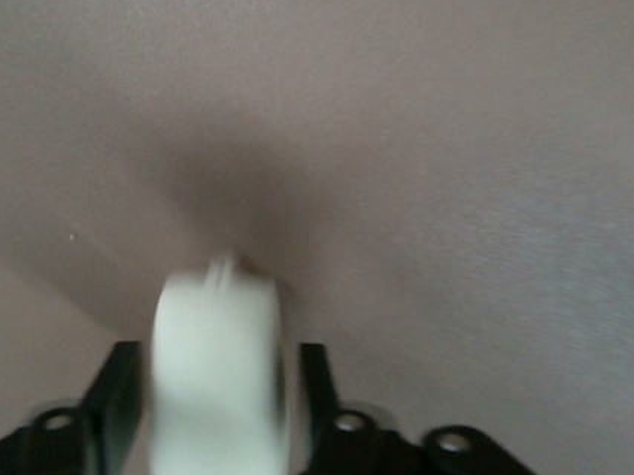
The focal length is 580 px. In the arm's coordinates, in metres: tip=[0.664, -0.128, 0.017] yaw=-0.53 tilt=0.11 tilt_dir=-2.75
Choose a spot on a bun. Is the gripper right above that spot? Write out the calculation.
Bun: at (215, 351)
Going straight down, the gripper lands at: (217, 397)
Offset right in the image ≈ 0.002 m
Offset up in the image ≈ 0.023 m
Image right, in the arm's axes = (cos(yaw), sin(yaw)) = (cos(-0.53), sin(-0.53)) = (0.863, -0.506)
Image up, in the arm's axes = (-sin(yaw), cos(yaw)) = (0.506, 0.863)
Move = offset right * image right + offset up * image up = 0.002 * (0.863, -0.506) + 0.023 * (0.506, 0.863) = (0.013, 0.019) m
Goal = tip + move = (0.664, -0.128) + (0.013, 0.019) = (0.677, -0.109) m
Distance to move = sqrt(0.013^2 + 0.019^2) = 0.023 m
Lined up (within 0.02 m)? 0.023 >= 0.02, so no
